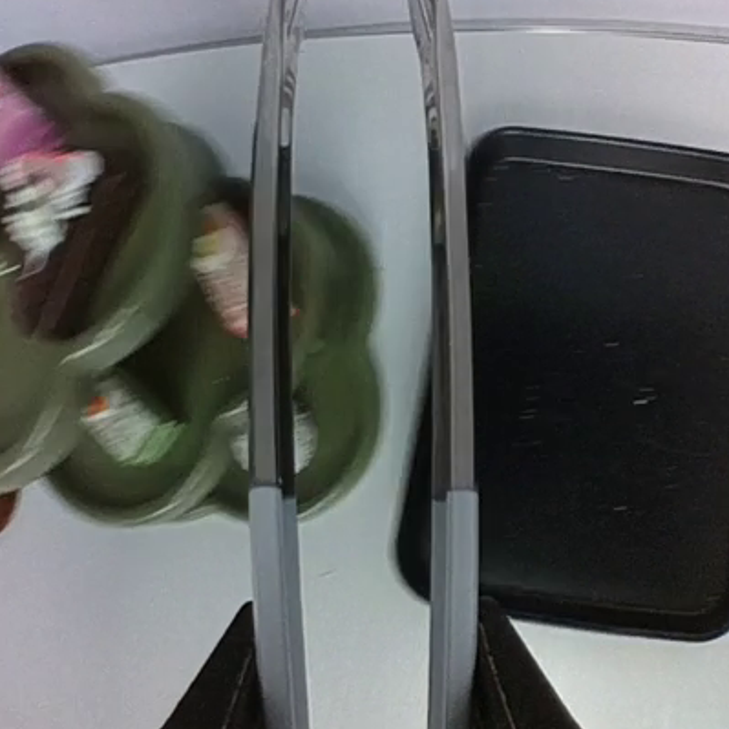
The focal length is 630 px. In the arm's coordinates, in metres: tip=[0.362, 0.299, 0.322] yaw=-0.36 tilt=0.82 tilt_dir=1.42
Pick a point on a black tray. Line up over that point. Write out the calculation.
Black tray: pixel (625, 254)
Where the gripper would land: (480, 547)
Offset right in the picture ≈ 0.120 m
Offset up in the picture ≈ 0.196 m
Picture right, in the arm's axes = (cos(yaw), sin(yaw)) = (cos(-0.36), sin(-0.36)) = (0.936, -0.352)
Picture up, in the arm's axes = (-sin(yaw), cos(yaw)) = (0.352, 0.936)
Move = offset right × picture right + offset up × picture up = 0.120 × (0.936, -0.352) + 0.196 × (0.352, 0.936) = (0.181, 0.141) m
Target = tip + move = (0.362, 0.299) + (0.181, 0.141) = (0.543, 0.440) m
Distance to move = √(0.181² + 0.141²) = 0.229 m
Lined up before the move (within 0.02 m)? 0.229 ≥ 0.02, so no
